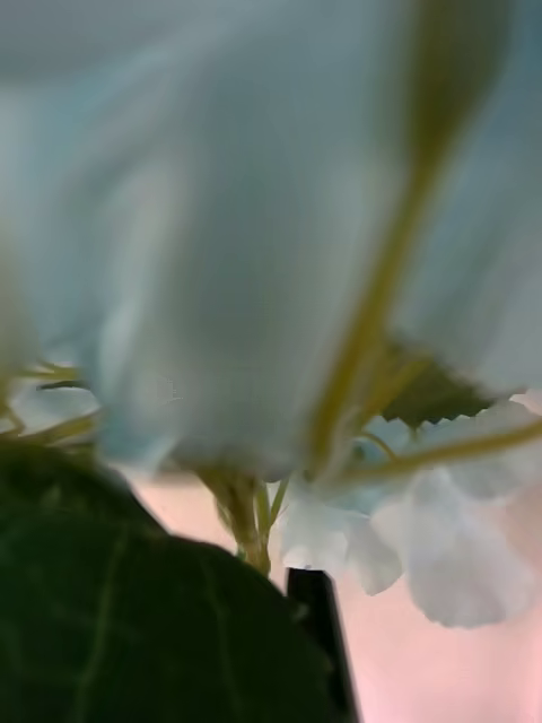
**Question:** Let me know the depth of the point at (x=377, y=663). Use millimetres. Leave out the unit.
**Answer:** 166

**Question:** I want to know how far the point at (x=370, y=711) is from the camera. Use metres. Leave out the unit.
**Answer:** 0.163

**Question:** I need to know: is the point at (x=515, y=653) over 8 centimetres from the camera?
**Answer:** Yes.

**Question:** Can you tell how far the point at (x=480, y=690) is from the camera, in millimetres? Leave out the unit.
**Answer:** 158

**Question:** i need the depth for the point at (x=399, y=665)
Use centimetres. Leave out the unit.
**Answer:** 16.5

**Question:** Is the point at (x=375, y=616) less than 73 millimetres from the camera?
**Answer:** No.

